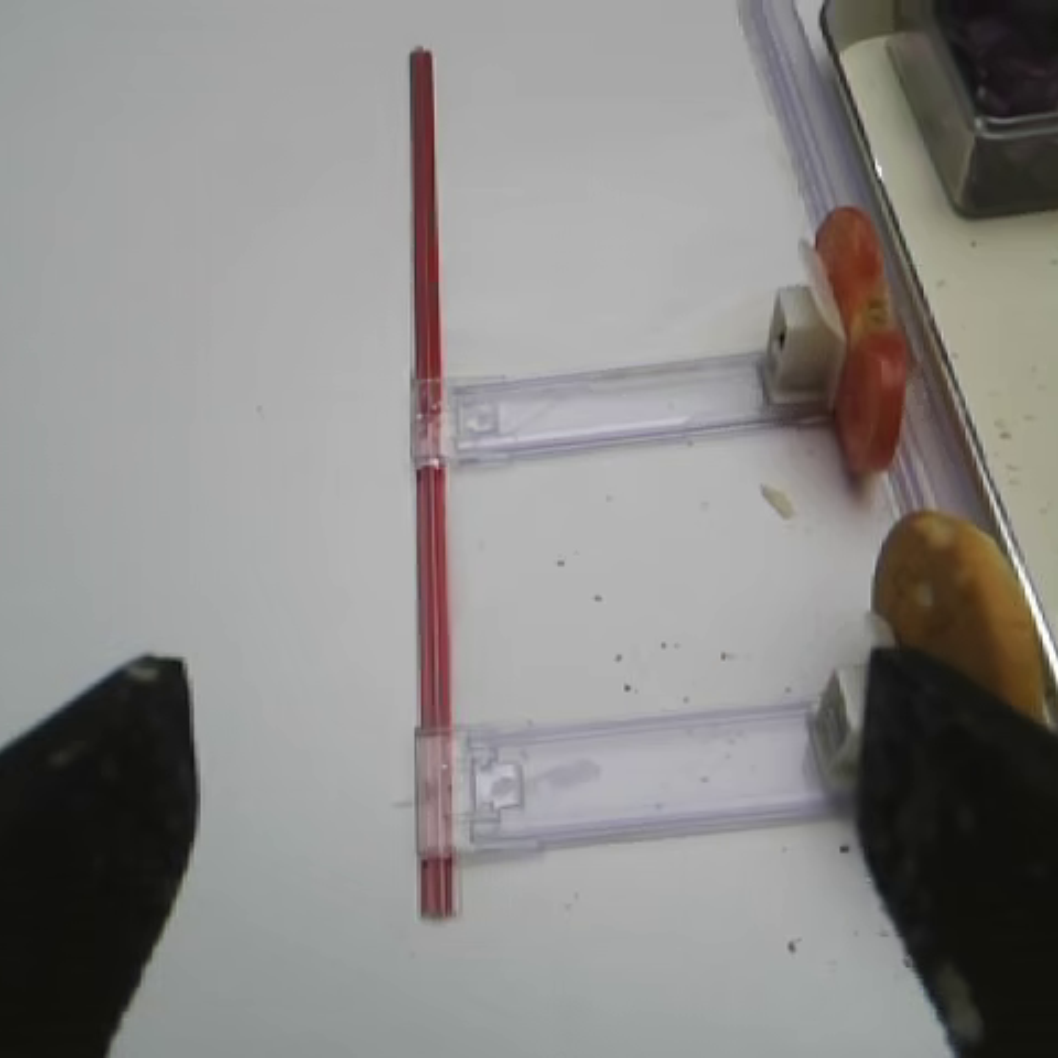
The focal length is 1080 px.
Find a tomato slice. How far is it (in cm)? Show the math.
Position in the image: (867, 413)
Opposite edges: (861, 473), (878, 333)
Size in the image = √((878 − 861)² + (473 − 333)²) = 141 px
True size ≈ 4.5 cm
Depth = focal length × true size ÷ size in the image = 1080 × 4.5 ÷ 141 = 34.5 cm
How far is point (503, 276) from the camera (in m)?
0.44
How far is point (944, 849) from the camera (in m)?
0.10
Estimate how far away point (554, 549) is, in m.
0.37
